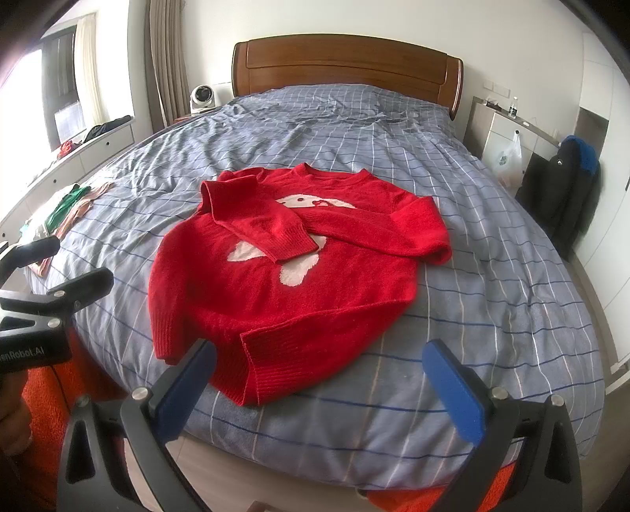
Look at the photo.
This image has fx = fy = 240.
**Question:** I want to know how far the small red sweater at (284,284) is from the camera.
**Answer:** Maybe 10.3 in.

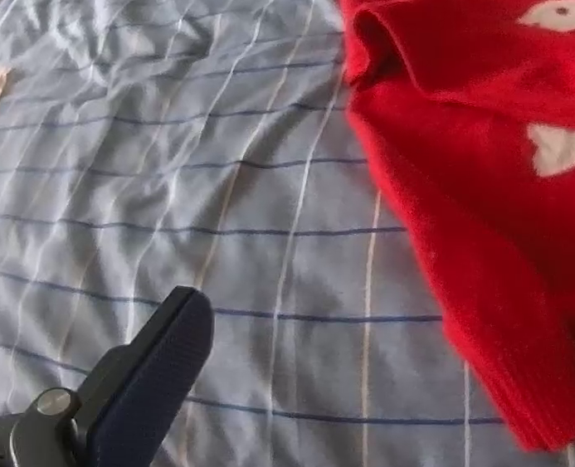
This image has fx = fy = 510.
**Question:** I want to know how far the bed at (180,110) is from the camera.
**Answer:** Maybe 15.2 in.

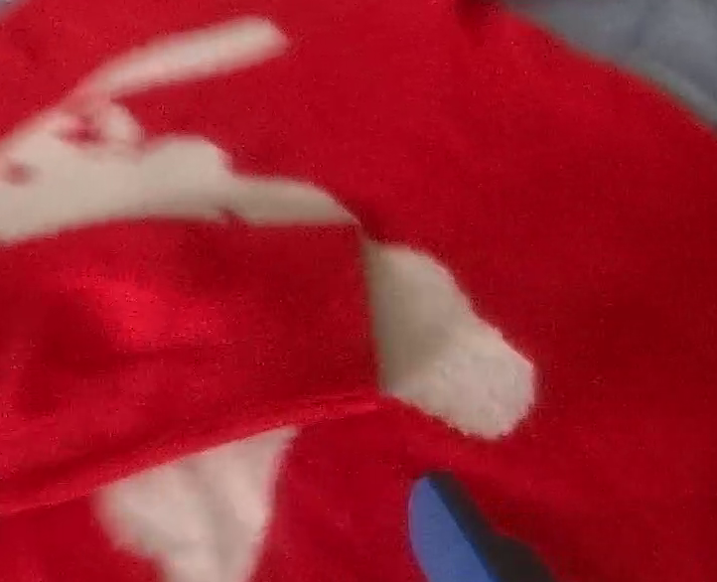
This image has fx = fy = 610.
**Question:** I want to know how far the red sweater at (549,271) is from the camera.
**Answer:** Maybe 6.6 in.

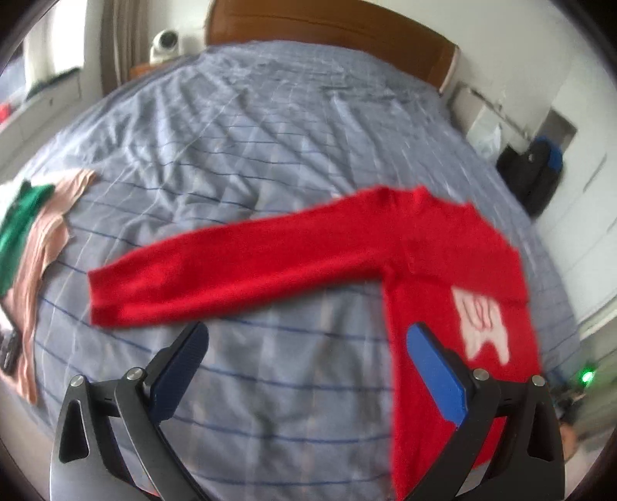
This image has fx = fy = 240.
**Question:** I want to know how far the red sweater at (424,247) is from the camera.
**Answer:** Maybe 12.2 in.

